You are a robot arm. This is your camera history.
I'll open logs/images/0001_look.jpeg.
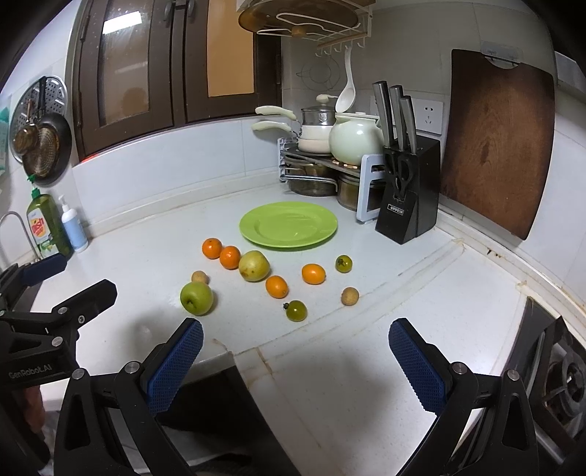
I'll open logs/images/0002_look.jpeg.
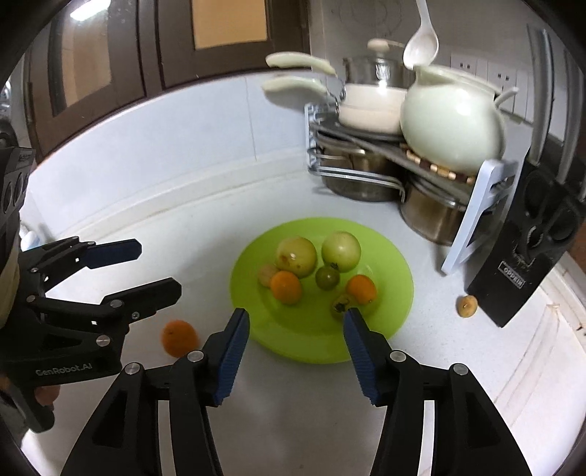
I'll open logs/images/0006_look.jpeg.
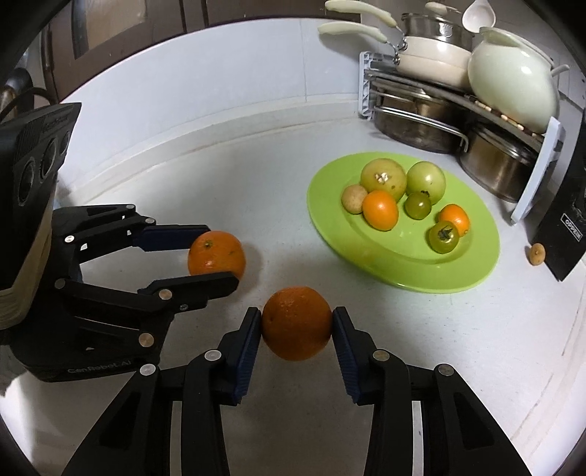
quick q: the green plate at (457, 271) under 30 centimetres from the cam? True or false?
true
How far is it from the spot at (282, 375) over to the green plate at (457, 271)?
Approximately 16.3 centimetres.
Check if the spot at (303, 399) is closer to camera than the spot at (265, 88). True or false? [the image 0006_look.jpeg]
true
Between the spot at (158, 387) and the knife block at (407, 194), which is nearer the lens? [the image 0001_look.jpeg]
The closer one is the spot at (158, 387).
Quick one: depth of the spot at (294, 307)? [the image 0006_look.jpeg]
Its depth is about 10.4 centimetres.
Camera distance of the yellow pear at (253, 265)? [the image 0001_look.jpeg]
Its depth is about 34.6 centimetres.
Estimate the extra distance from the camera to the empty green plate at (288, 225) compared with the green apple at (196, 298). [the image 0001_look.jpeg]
23.5 centimetres behind.
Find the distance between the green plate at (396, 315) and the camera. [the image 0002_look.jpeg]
21.7 centimetres or so.
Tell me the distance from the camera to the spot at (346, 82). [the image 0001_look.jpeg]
I'd estimate 55.1 centimetres.
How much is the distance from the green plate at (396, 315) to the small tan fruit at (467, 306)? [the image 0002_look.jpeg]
Approximately 10.0 centimetres.
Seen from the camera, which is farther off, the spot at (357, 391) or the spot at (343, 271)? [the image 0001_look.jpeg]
I'd go with the spot at (343, 271).
